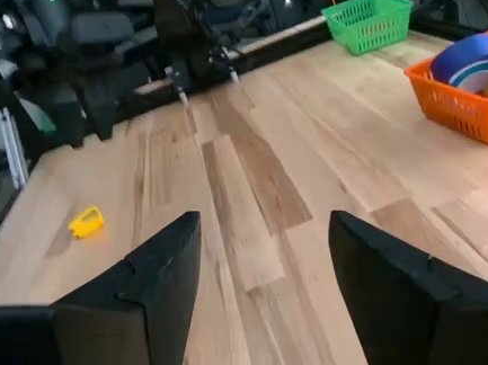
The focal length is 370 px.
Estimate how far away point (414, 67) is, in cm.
39.2
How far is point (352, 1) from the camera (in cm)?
69.5
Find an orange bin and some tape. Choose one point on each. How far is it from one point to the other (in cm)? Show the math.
Orange bin: at (485, 117), depth ≈ 32.1 cm
Tape: at (472, 51), depth ≈ 34.4 cm
Offset in the image plane ≈ 6.6 cm
Depth offset = 34.4 - 32.1 = 2.3 cm
Straight-line distance = √(offset in the image plane² + depth offset²) = √(6.6² + 2.3²) = 7.0 cm
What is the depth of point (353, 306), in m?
0.090
